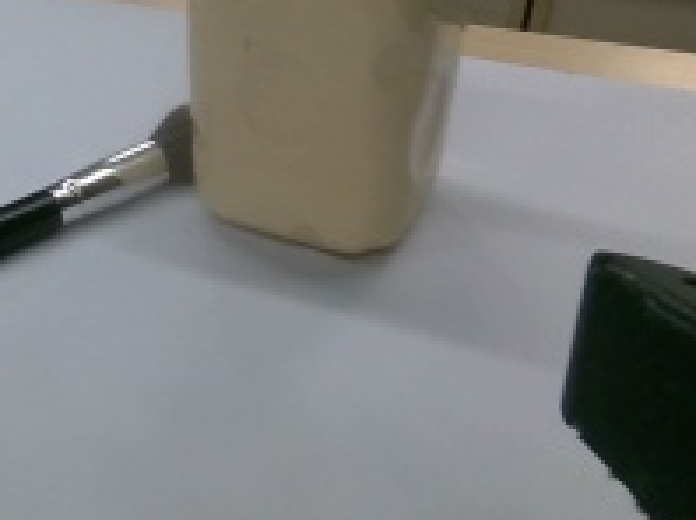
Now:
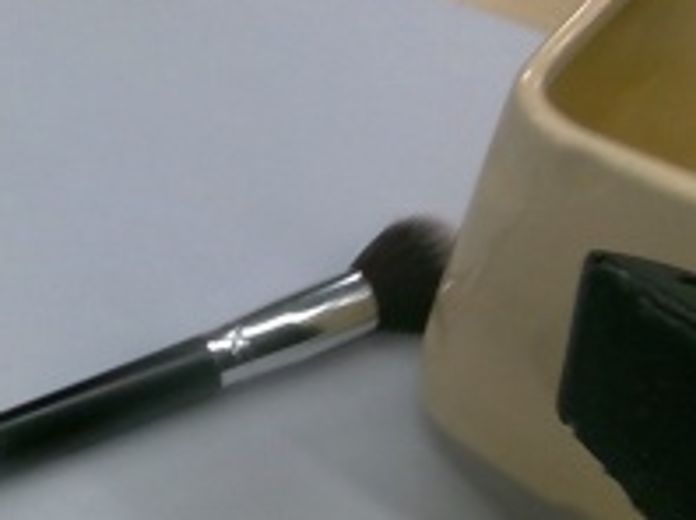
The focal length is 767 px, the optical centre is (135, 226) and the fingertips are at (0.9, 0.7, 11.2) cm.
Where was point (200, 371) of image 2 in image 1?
[47, 211]
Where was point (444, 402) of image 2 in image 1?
[219, 199]
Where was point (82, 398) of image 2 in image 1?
out of view
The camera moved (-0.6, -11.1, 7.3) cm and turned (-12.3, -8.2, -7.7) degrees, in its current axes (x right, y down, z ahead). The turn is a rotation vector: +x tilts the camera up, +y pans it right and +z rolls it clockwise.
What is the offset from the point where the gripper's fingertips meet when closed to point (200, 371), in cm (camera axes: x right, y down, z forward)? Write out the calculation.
Same point in image 1: (47, 211)
Lens distortion: small
Without the rotation = (47, 211) rotated by (12.3, 8.2, 7.7) degrees = (170, 39)
Parallax in y = 39 - 371 = -332 px
Pixels from centre = 39 - 226 = -187 px
Depth = (focal length · move down - pixels from centre · move ahead) / parallax = (767 · (-11.1) - (-187) · 7.3) / (-332) = (-8513.7 - (-1365.1)) / (-332) = -7148.6 / (-332) = 21.5 cm
Right of the camera = (x - centre x) · depth / focal length = (200 - 135) · 21.5 / 767 = 1.8 cm
Down from the camera = (y - centre y) · depth / focal length = (371 - 226) · 21.5 / 767 = 4.1 cm
From the fingertips = (right, down, depth) - fingertips = (1.8, 4.1, 21.5) - (0.9, 0.7, 11.2) = (0.9, 3.4, 10.3) cm
Between the fingers? no
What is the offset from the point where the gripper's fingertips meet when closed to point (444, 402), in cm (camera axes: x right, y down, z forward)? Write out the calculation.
Same point in image 1: (219, 199)
Lens distortion: small
Without the rotation = (219, 199) rotated by (12.3, 8.2, 7.7) degrees = (352, 47)
Parallax in y = 47 - 402 = -355 px
Pixels from centre = 47 - 226 = -179 px
Depth = (focal length · move down - pixels from centre · move ahead) / parallax = (767 · (-11.1) - (-179) · 7.3) / (-355) = (-8513.7 - (-1306.7)) / (-355) = -7207 / (-355) = 20.3 cm
Right of the camera = (x - centre x) · depth / focal length = (444 - 135) · 20.3 / 767 = 8.2 cm
Down from the camera = (y - centre y) · depth / focal length = (402 - 226) · 20.3 / 767 = 4.7 cm
From the fingertips = (right, down, depth) - fingertips = (8.2, 4.7, 20.3) - (0.9, 0.7, 11.2) = (7.3, 4.0, 9.1) cm
Between the fingers? no
